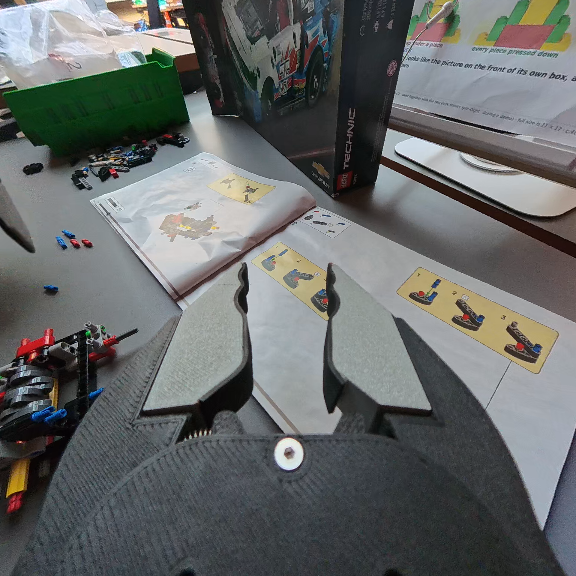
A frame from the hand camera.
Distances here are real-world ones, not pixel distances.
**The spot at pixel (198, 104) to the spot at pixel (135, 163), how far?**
31.6 centimetres

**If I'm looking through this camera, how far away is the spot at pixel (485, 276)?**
21.1 centimetres

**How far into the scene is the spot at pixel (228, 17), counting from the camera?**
37.7 centimetres

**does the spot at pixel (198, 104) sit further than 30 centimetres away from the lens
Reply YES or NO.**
YES

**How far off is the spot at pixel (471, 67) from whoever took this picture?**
22.6 centimetres

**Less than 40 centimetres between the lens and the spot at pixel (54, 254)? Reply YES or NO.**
YES

